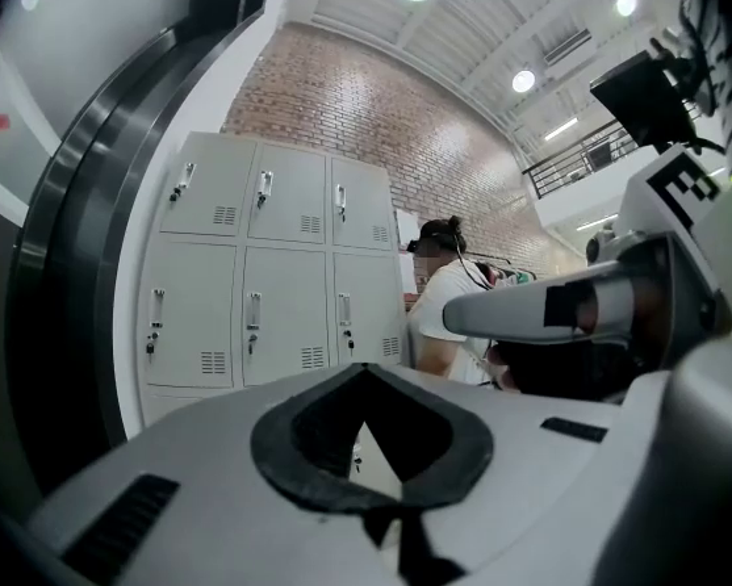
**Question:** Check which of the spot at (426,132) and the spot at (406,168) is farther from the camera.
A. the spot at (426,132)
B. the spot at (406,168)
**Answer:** A. the spot at (426,132)

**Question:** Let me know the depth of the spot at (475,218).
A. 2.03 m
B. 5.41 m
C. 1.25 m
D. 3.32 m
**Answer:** A. 2.03 m

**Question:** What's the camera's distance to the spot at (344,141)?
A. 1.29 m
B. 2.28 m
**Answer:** A. 1.29 m

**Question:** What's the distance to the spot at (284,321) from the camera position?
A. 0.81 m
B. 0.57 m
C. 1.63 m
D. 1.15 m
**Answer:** B. 0.57 m

